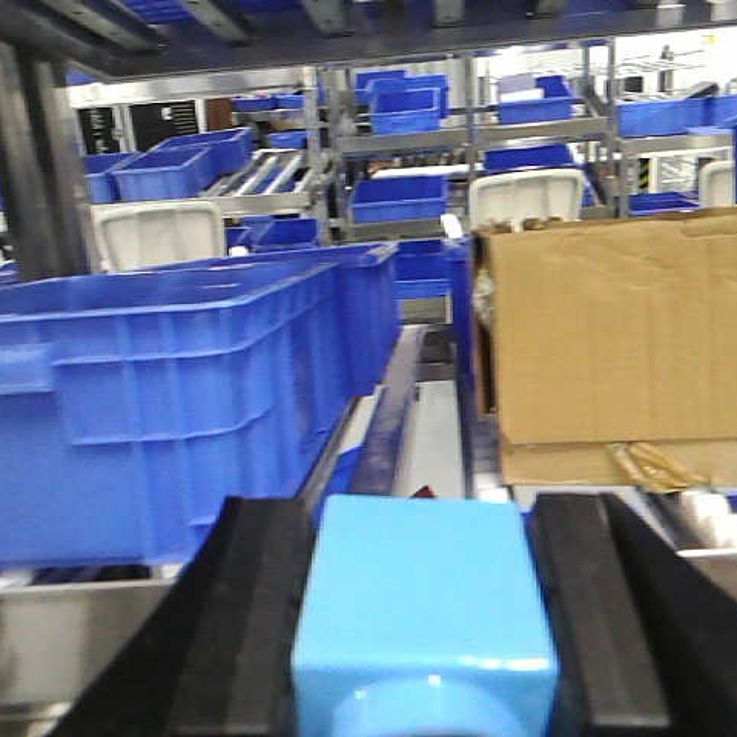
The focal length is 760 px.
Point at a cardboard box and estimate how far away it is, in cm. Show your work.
Position in the image: (693, 337)
Endpoints: (690, 214), (690, 484)
Span in pixels = 484 - 214 = 270 px
Real span: about 18.6 cm
Depth = focal length * real span / span in pixels = 760 * 18.6 / 270 = 52.4 cm
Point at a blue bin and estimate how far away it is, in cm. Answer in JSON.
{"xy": [125, 416], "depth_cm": 42.7}
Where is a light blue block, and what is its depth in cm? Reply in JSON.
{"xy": [423, 591], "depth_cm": 8.9}
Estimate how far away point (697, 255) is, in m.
0.500
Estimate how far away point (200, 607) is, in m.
0.085
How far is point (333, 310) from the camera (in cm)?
79.9
